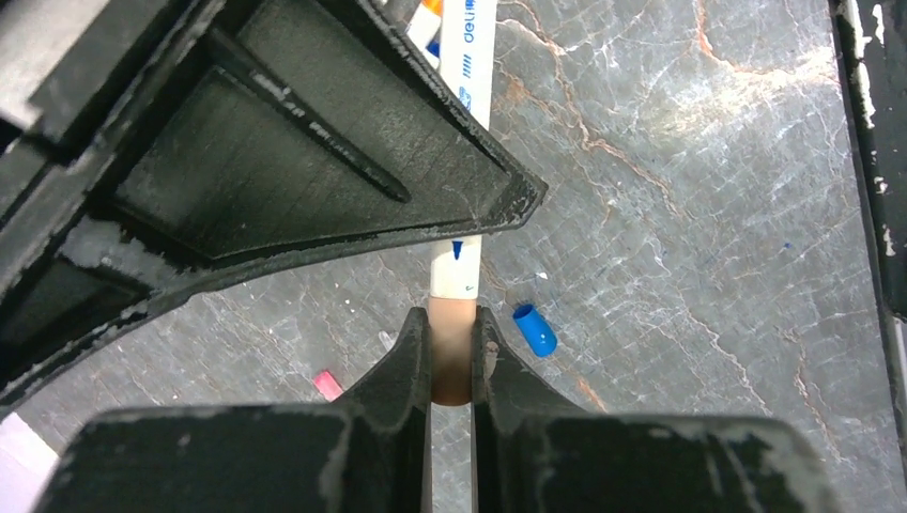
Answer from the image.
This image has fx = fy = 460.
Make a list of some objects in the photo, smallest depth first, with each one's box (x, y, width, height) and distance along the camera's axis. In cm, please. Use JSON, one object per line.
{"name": "black plastic frame", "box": [0, 0, 547, 416], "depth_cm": 7.3}
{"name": "blue marker cap", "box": [512, 305, 45, 52], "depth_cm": 27.9}
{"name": "pink eraser piece", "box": [313, 370, 30, 31], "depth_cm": 34.1}

